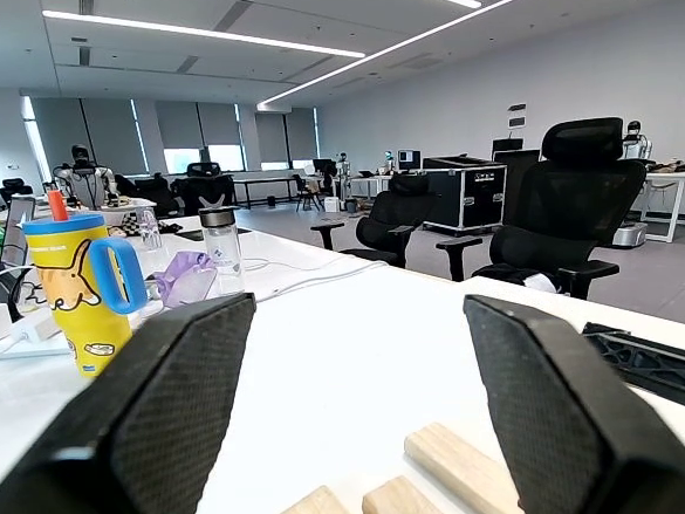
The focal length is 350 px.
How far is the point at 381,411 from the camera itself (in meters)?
0.366

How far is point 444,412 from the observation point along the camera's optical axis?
356 millimetres

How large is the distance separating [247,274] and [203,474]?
0.864 meters

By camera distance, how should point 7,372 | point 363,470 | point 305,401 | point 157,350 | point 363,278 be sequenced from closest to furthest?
point 157,350
point 363,470
point 305,401
point 7,372
point 363,278

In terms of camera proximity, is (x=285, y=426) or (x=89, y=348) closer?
(x=285, y=426)

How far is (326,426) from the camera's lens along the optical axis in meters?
0.350

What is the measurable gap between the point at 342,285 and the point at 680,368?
0.614 meters

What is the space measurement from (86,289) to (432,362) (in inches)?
17.65

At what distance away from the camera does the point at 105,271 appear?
0.460 metres

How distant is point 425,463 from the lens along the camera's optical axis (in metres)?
0.280

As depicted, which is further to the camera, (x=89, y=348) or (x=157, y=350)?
(x=89, y=348)

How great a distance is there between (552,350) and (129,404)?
0.228ft

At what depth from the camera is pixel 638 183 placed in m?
1.263

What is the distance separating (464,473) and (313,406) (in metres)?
0.177

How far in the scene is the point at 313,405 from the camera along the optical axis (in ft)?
1.259

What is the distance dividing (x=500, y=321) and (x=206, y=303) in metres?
0.066

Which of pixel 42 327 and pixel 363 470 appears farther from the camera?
pixel 42 327

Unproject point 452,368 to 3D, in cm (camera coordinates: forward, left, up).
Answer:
(43.1, -13.8, -14.0)

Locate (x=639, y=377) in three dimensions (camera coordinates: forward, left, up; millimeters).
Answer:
(205, -181, -73)

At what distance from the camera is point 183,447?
2.51 inches

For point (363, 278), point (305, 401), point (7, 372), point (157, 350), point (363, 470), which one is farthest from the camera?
point (363, 278)

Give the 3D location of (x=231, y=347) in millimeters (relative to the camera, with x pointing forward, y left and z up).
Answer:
(84, 27, -22)

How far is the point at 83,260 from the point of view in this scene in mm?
451
